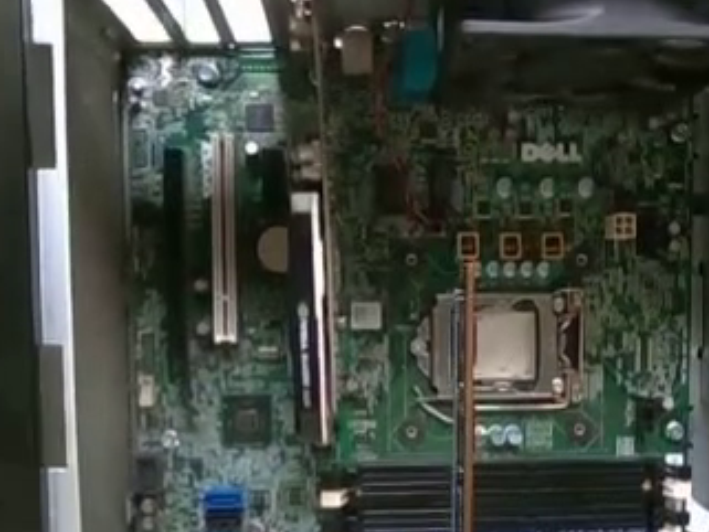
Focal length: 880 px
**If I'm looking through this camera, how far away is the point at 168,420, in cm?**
37.6 cm

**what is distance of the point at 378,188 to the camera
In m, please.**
0.382 m

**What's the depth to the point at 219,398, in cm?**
37.7 cm

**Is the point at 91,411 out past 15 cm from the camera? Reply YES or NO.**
YES

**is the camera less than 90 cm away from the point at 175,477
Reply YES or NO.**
YES

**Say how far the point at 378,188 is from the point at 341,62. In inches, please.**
2.1 in

